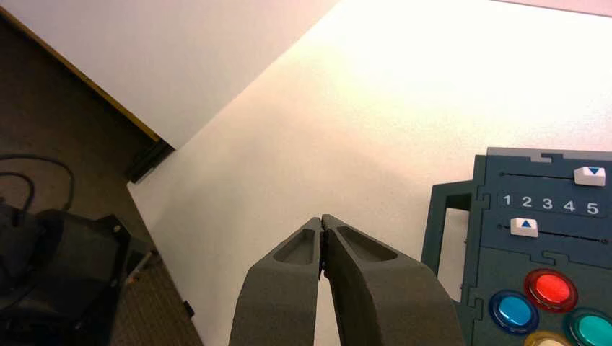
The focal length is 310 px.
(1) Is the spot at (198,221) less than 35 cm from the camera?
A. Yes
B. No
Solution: B
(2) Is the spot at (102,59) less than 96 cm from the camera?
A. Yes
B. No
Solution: A
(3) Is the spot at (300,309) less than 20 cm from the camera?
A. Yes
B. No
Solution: A
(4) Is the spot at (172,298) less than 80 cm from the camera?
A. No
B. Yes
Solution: B
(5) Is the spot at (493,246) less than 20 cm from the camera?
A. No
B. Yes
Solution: A
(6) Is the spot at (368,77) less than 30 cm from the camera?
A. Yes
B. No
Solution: B
